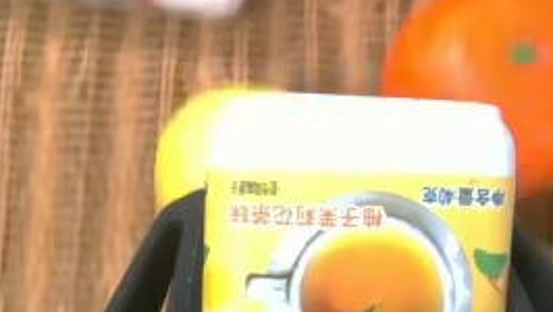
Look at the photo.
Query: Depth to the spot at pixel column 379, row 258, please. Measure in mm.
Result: 96 millimeters
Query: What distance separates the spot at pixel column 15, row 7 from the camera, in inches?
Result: 10.8 inches
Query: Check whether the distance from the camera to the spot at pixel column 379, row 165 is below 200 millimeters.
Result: Yes
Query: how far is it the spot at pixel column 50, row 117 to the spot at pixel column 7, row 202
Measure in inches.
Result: 1.4 inches
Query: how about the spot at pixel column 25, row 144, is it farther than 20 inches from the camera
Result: No
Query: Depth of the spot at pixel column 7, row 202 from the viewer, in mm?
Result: 246 millimeters
